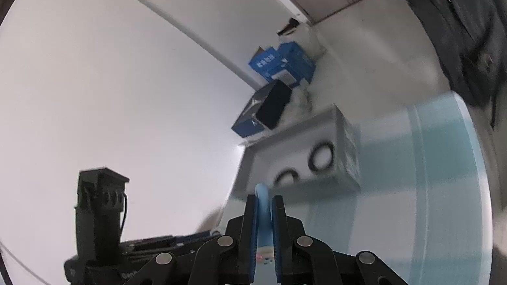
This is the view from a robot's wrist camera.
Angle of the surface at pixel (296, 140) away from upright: 9 degrees
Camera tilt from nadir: 65 degrees
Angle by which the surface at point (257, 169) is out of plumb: 2 degrees
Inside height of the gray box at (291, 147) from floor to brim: 5.6 centimetres
